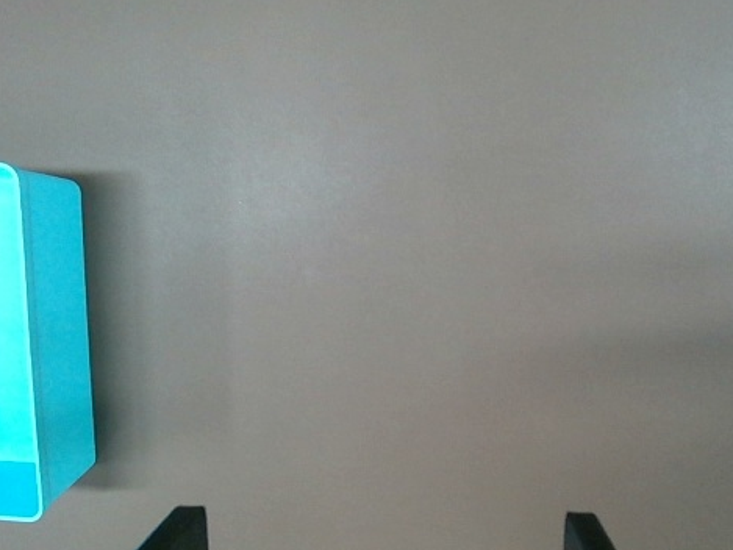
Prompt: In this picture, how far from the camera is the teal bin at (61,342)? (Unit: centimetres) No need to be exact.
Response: It's 61 centimetres away.

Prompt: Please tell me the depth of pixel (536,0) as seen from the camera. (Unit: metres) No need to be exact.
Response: Looks like 0.55 metres.

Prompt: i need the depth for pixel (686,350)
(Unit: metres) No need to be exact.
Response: Roughly 0.55 metres from the viewpoint.

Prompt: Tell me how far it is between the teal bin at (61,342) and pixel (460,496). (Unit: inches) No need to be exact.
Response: About 17 inches, straight-line.

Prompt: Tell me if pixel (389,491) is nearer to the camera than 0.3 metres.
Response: no

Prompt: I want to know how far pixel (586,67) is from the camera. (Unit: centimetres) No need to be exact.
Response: About 55 centimetres from the camera.

